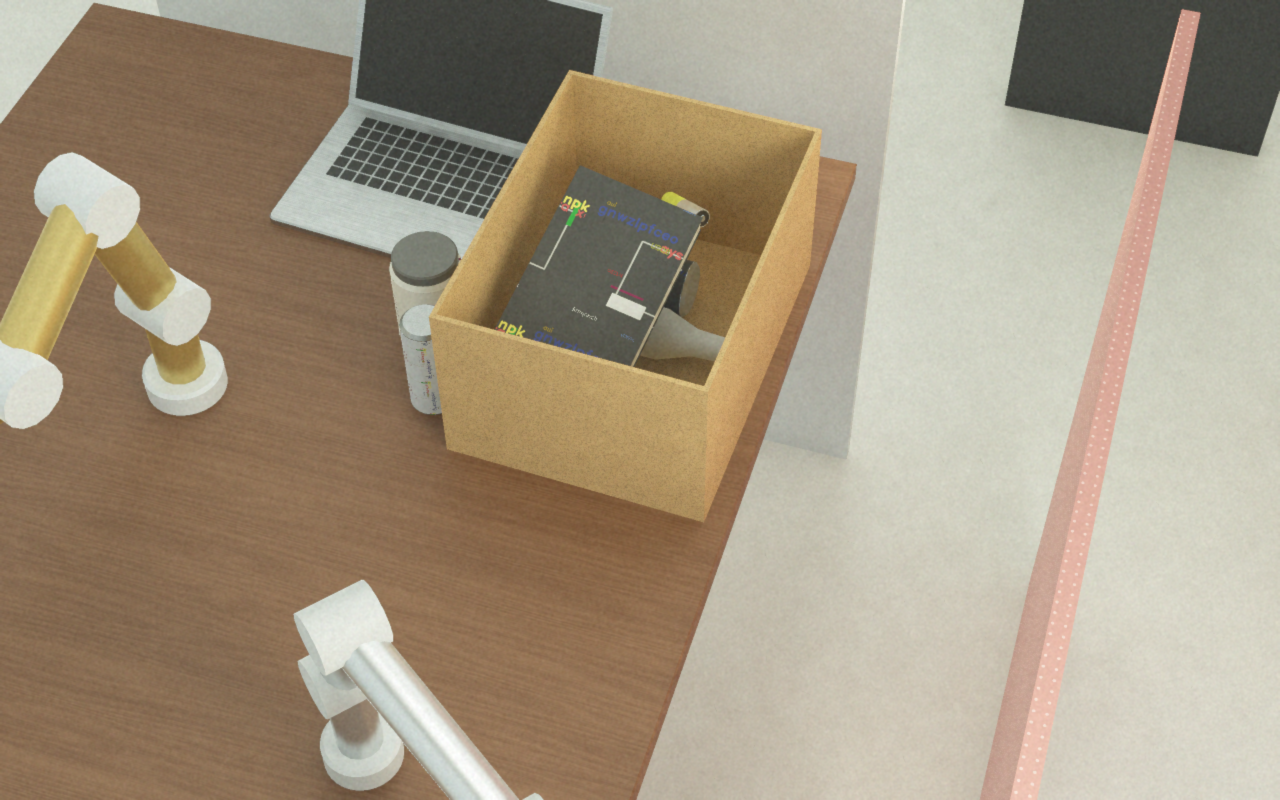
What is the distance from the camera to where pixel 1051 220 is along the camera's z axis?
346.5 cm

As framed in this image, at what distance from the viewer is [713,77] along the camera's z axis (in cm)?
259.2

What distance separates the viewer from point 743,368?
6.735ft

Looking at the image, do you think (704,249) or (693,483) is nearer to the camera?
(693,483)

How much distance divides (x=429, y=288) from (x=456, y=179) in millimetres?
298

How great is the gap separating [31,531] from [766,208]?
0.899 m

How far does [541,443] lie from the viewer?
2.061m

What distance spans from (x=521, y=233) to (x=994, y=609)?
1146 millimetres

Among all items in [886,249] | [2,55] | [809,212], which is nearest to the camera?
[809,212]

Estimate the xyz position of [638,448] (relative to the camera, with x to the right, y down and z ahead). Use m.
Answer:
(-0.002, 0.051, 2.007)

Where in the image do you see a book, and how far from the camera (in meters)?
[602,270], 2.087 meters

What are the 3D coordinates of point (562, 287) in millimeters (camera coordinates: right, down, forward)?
(-84, -121, 2079)

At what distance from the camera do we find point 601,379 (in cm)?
194.1

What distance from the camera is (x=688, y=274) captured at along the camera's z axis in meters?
2.205

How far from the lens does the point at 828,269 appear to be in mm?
2804

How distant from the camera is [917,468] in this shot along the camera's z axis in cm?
311.4

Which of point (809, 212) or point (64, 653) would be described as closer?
point (64, 653)

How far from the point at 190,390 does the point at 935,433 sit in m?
1.417
